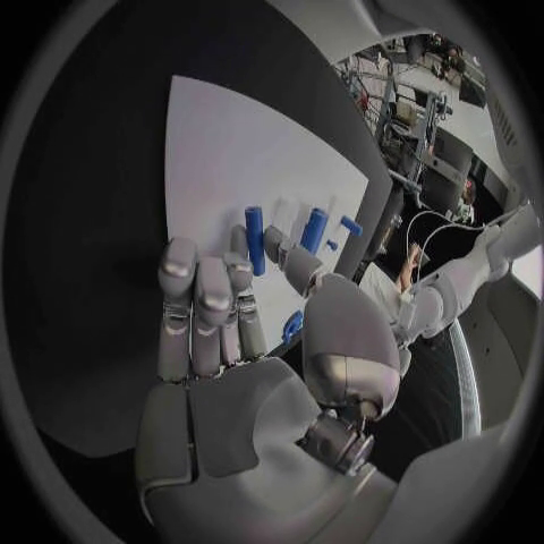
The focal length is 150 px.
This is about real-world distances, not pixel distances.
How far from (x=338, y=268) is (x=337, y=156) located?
29.0 centimetres

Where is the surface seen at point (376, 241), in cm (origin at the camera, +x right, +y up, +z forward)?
(94.4, 20.8, 112.0)

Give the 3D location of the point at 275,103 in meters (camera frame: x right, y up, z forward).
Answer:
(0.006, 0.111, 0.095)

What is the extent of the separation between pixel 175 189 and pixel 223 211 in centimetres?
4.2

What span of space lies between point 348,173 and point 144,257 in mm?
281

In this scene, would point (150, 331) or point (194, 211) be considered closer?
point (194, 211)

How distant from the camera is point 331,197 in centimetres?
20.8

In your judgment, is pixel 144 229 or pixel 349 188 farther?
pixel 349 188

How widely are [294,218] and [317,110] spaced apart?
10.4cm

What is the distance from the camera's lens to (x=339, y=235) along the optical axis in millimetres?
292

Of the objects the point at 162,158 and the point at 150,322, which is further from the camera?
the point at 150,322

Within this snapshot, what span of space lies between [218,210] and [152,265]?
0.065 m

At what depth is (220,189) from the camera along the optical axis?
0.349ft

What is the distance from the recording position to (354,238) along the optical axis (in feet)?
1.311

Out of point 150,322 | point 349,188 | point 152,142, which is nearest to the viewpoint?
point 152,142

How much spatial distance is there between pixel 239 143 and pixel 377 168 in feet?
1.261

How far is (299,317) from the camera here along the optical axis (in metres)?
0.347

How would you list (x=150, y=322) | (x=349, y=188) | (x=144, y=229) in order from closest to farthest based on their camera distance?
(x=144, y=229)
(x=150, y=322)
(x=349, y=188)

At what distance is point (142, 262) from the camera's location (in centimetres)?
9.3

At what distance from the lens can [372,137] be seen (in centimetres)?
21.0

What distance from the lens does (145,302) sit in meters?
0.108

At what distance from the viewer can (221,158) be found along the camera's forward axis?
0.309 feet

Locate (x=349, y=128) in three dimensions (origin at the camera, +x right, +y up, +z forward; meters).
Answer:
(0.116, 0.164, 0.162)
